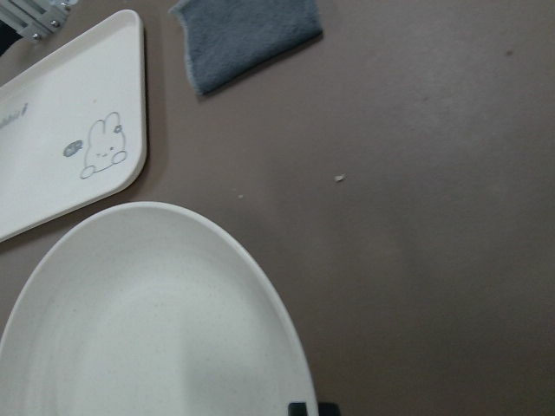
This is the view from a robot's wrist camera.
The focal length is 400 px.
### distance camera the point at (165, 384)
Estimated at 214mm.

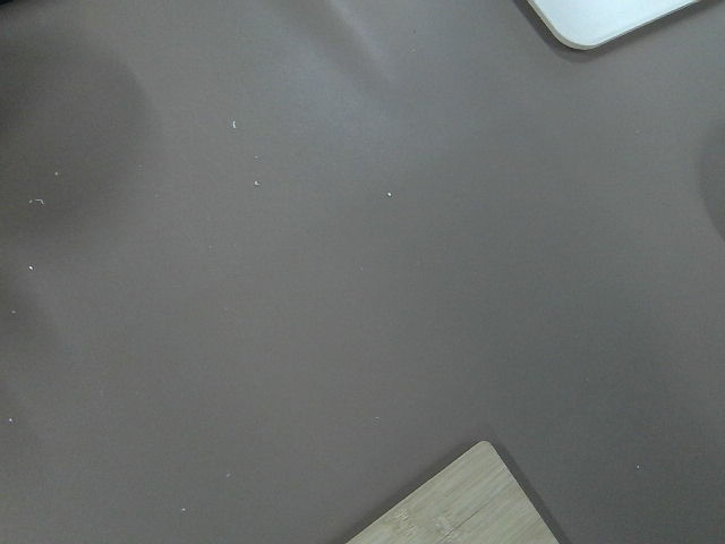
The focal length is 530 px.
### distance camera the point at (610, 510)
Estimated at 401mm.

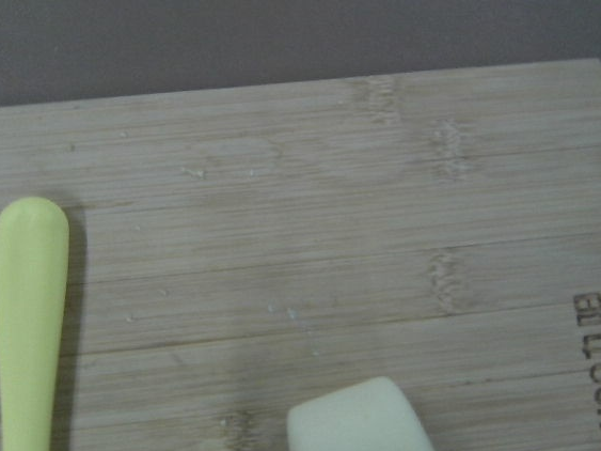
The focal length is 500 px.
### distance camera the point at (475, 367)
Estimated at 160mm.

